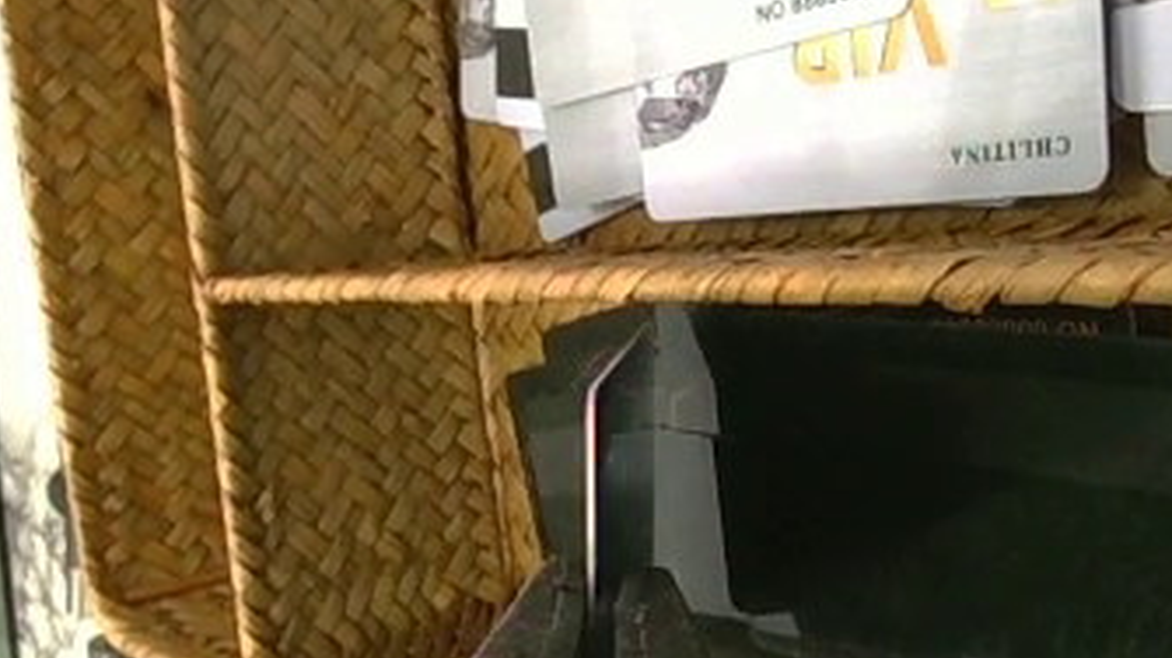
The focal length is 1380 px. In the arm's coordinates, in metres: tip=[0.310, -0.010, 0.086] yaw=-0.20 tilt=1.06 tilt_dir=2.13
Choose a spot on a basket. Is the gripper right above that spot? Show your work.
Basket: pixel (341, 285)
Where the gripper would land: (962, 503)
Error right in the picture ~ -0.078 m
Error up in the picture ~ 0.029 m
Picture right, in the arm's axes = (cos(yaw), sin(yaw)) = (cos(-0.20), sin(-0.20)) = (0.980, -0.199)
Picture up, in the arm's axes = (-sin(yaw), cos(yaw)) = (0.199, 0.980)
Move = error right * picture right + error up * picture up = -0.078 * (0.980, -0.199) + 0.029 * (0.199, 0.980) = (-0.071, 0.044) m
Target = tip + move = (0.310, -0.010) + (-0.071, 0.044) = (0.239, 0.034) m
Length of the move = sqrt((-0.071)**2 + 0.044**2) = 0.084 m
Lined up (within 0.02 m)? 0.084 >= 0.02, so no
